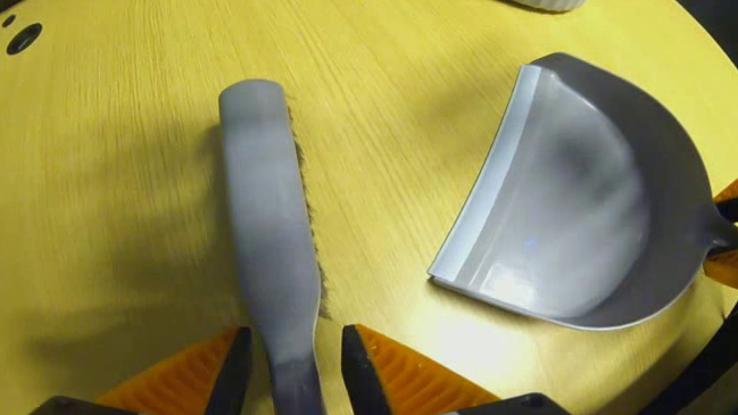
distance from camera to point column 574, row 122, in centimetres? 24.2cm
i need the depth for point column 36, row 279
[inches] 6.1in
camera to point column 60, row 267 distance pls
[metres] 0.161m
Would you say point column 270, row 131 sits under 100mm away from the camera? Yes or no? no
